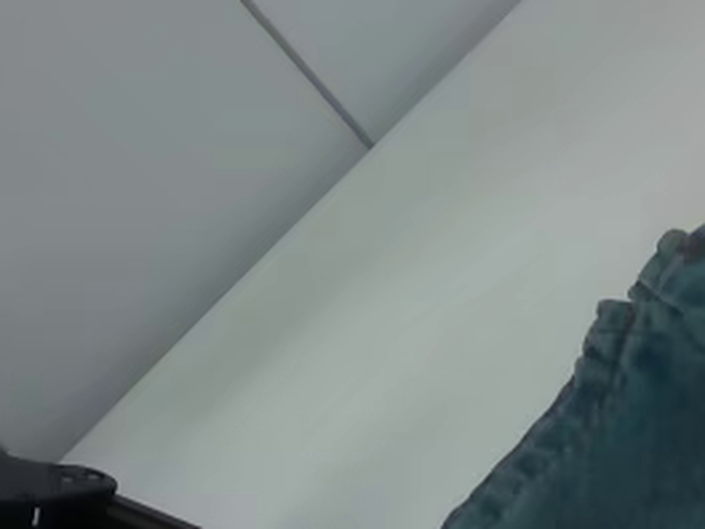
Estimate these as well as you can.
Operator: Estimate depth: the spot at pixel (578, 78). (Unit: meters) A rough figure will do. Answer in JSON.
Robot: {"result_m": 0.75}
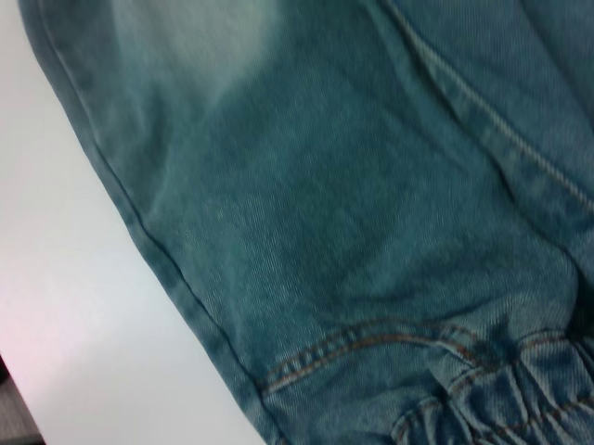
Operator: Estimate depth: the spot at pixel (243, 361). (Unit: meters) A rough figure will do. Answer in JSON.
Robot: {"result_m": 0.27}
